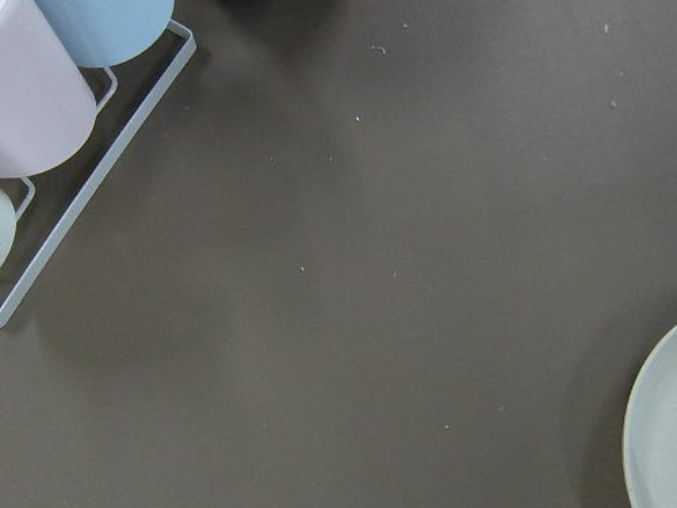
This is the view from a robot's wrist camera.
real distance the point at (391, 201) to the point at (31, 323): 24cm
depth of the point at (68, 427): 38cm
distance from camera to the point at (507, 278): 41cm
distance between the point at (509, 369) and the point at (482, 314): 4cm
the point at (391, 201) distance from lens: 42cm
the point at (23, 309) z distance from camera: 39cm
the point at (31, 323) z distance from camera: 39cm
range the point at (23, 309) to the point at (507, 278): 31cm
